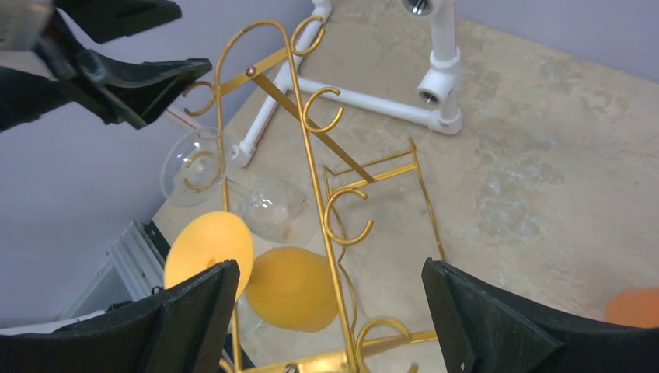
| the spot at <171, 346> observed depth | 0.077 m. |
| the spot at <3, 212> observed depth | 0.575 m. |
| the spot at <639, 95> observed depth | 0.461 m. |
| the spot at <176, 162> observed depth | 0.273 m. |
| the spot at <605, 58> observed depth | 0.483 m. |
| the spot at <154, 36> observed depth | 0.589 m. |
